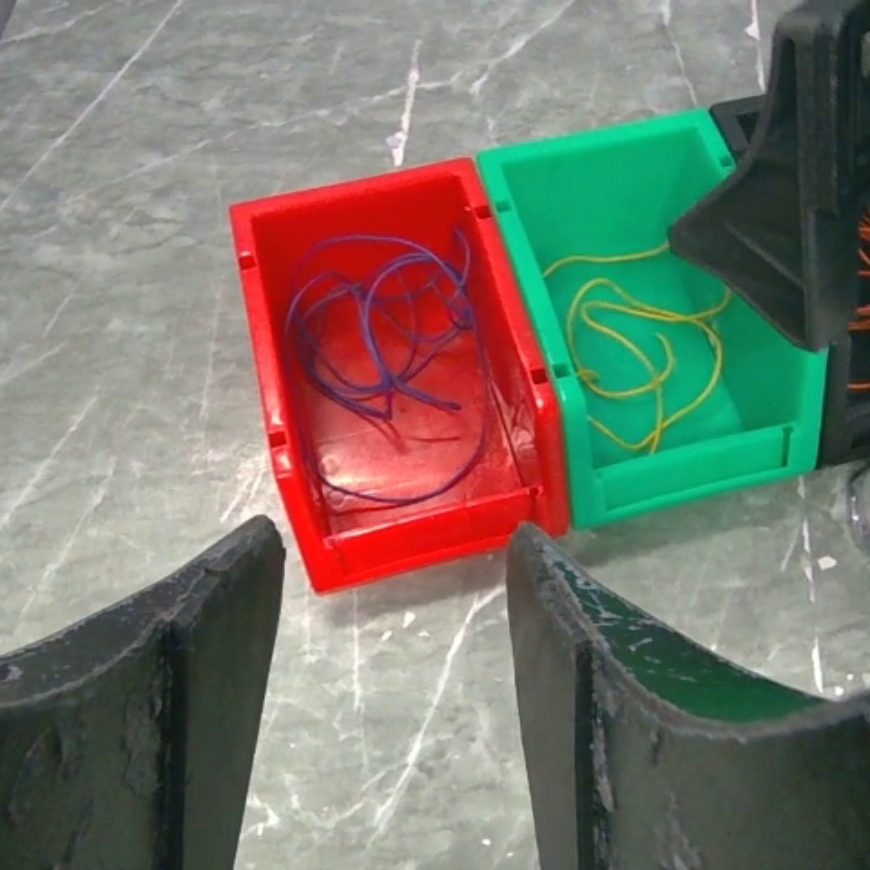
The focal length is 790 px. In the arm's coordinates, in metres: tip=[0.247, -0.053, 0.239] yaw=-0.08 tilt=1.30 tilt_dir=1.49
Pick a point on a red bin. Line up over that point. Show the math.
Red bin: pixel (421, 526)
Going straight down, the gripper lands at: (411, 676)
Error right in the picture: about 0.003 m
Error up in the picture: about 0.058 m
Picture right, in the arm's axes = (cos(yaw), sin(yaw)) = (cos(-0.08), sin(-0.08)) = (0.997, -0.080)
Picture up, in the arm's axes = (-sin(yaw), cos(yaw)) = (0.080, 0.997)
Move = error right * picture right + error up * picture up = 0.003 * (0.997, -0.080) + 0.058 * (0.080, 0.997) = (0.008, 0.058) m
Goal = tip + move = (0.247, -0.053) + (0.008, 0.058) = (0.255, 0.005) m
Length of the move = sqrt(0.008^2 + 0.058^2) = 0.059 m
Lined up before moving (within 0.02 m)? 0.059 >= 0.02, so no
